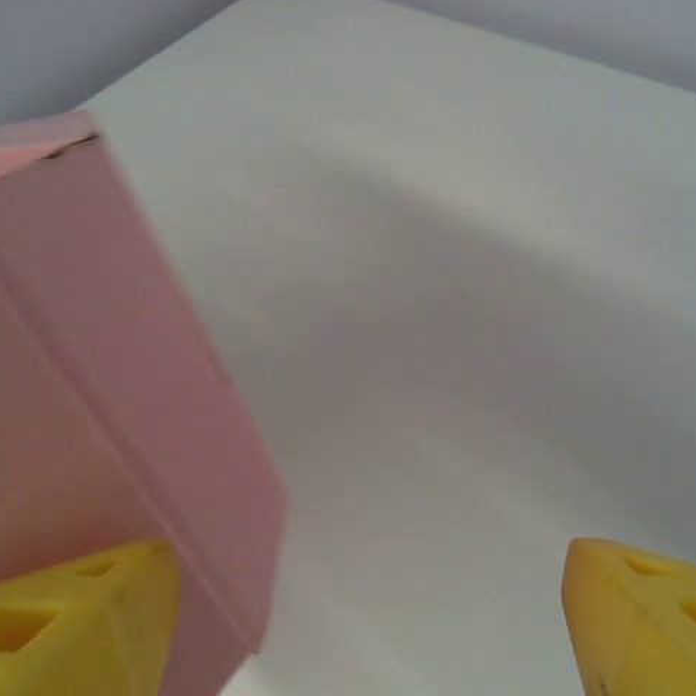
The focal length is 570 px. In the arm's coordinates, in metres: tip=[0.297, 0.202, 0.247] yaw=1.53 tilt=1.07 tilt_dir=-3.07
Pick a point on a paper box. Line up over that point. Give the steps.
Paper box: pixel (62, 390)
Where the gripper would land: (472, 678)
Gap right in the picture: about -0.040 m
Gap up in the picture: about 0.018 m
Picture right, in the arm's axes = (cos(yaw), sin(yaw)) = (cos(1.53), sin(1.53)) = (0.041, 0.999)
Picture up, in the arm's axes = (-sin(yaw), cos(yaw)) = (-0.999, 0.041)
Move = gap right * picture right + gap up * picture up = -0.040 * (0.041, 0.999) + 0.018 * (-0.999, 0.041) = (-0.020, -0.039) m
Target = tip + move = (0.297, 0.202) + (-0.020, -0.039) = (0.277, 0.163) m
Length of the move = sqrt((-0.020)^2 + (-0.039)^2) = 0.044 m
Lined up to begin with (within 0.02 m)? 0.044 >= 0.02, so no
